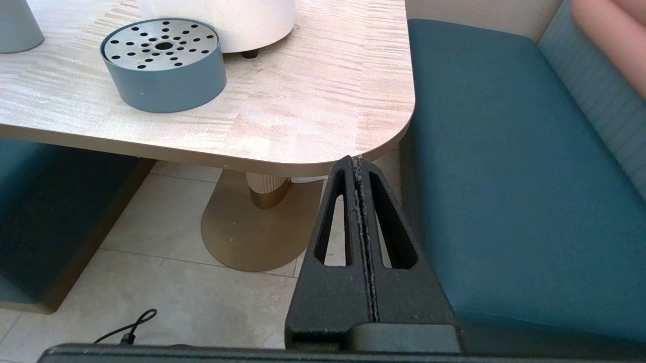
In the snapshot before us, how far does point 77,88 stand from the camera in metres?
0.369

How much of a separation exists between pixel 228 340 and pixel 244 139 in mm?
752

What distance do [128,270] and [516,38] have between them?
1.579 meters

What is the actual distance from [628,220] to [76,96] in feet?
3.308

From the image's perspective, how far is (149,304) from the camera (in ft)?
3.072

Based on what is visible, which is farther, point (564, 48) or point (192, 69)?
point (564, 48)

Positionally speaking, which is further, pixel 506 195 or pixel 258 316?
pixel 258 316

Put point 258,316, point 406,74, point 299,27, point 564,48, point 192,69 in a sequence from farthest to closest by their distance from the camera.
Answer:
point 564,48
point 258,316
point 299,27
point 406,74
point 192,69

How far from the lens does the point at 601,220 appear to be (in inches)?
27.19

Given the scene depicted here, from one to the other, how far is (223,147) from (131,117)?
111mm

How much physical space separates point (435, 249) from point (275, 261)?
0.539m

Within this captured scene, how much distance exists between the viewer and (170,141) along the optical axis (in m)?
0.322

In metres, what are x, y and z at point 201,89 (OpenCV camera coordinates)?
(-0.133, -0.100, 0.355)

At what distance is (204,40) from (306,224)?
81.0cm

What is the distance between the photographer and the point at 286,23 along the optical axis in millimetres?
439

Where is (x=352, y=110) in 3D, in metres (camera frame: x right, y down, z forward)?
(0.034, -0.082, 0.378)

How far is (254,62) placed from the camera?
43.2 cm

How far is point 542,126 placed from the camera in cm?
88.4

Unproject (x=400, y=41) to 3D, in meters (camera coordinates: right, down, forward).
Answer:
(0.119, -0.216, 0.500)

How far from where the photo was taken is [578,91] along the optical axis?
104.4cm

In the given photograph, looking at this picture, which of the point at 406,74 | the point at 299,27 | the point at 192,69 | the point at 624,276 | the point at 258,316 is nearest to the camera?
the point at 192,69

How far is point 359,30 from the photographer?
513 mm

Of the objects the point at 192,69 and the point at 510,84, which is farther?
the point at 510,84
